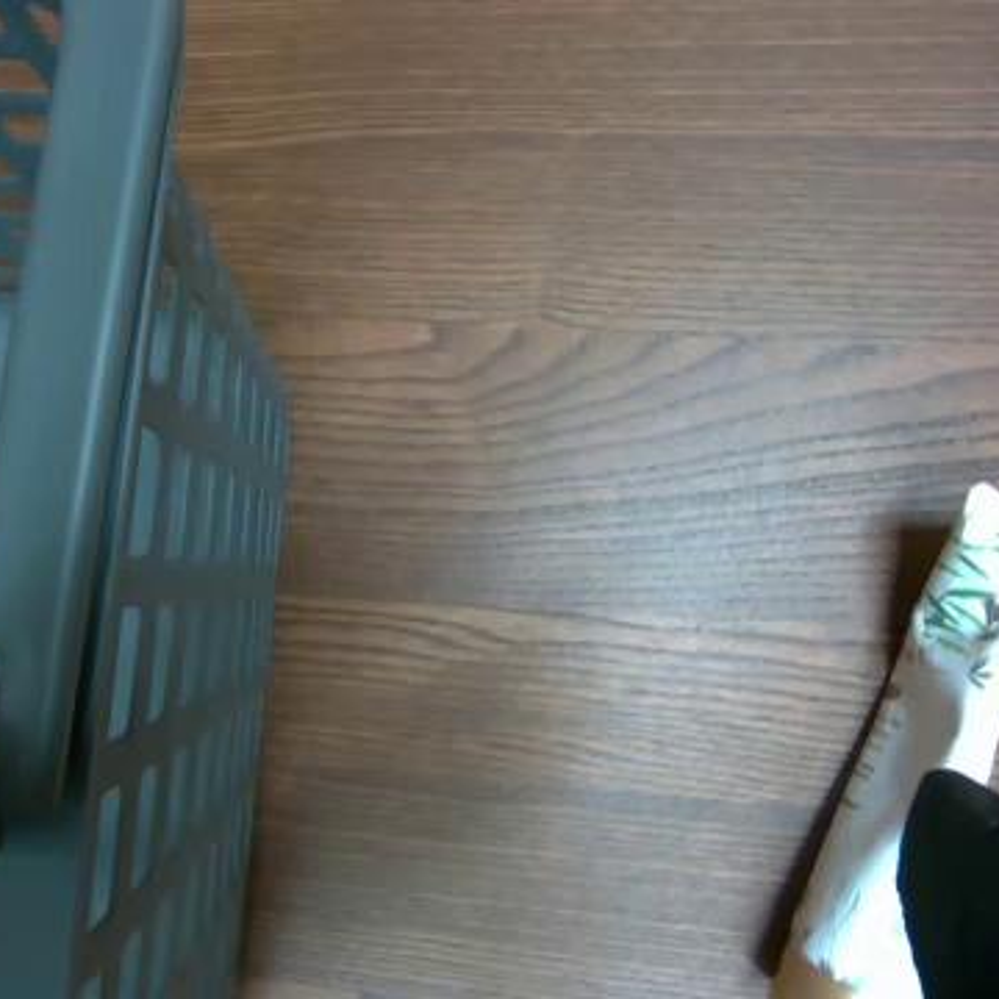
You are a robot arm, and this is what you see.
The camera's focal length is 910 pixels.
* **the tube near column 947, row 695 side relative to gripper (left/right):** right
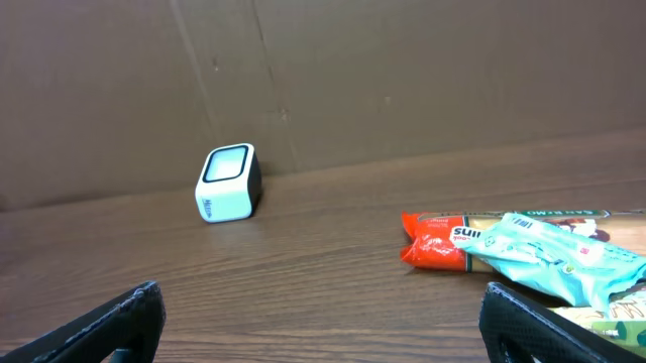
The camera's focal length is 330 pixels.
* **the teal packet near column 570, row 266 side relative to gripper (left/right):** right
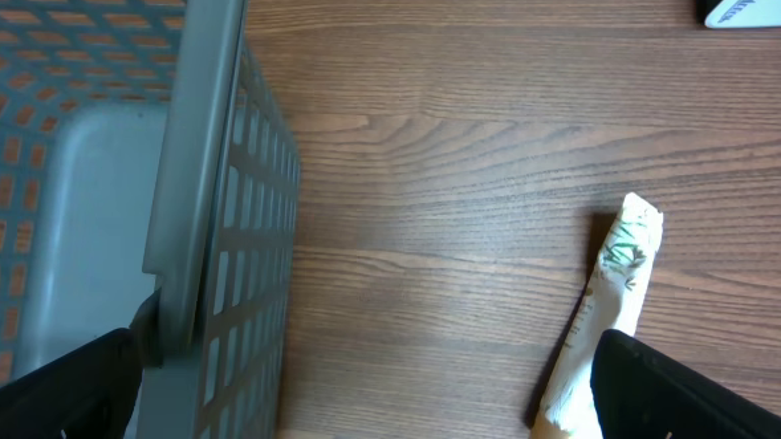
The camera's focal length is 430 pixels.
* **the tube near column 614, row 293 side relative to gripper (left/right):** right
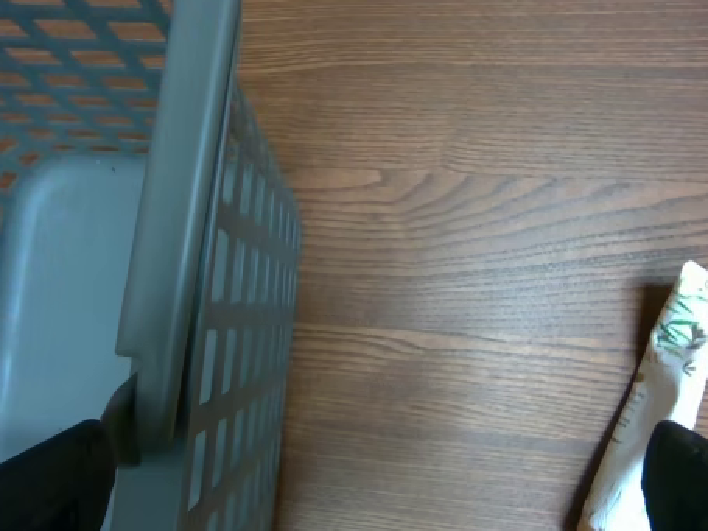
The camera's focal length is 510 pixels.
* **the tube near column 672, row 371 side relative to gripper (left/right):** right
